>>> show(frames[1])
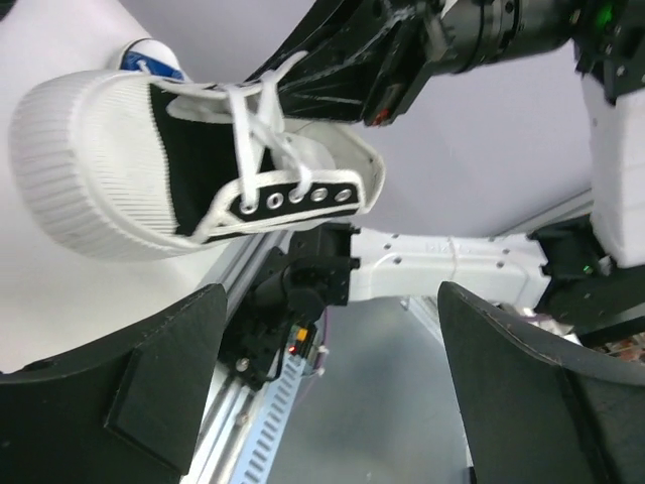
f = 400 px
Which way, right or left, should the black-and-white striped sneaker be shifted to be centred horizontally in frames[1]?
Right
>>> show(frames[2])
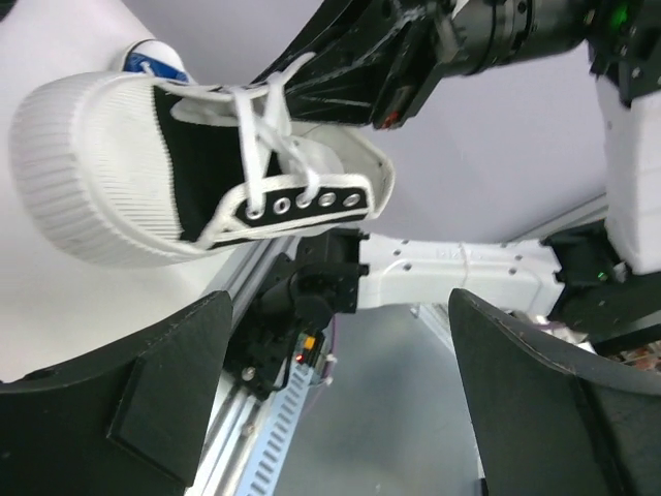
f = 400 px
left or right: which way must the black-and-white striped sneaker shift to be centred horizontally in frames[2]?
Right
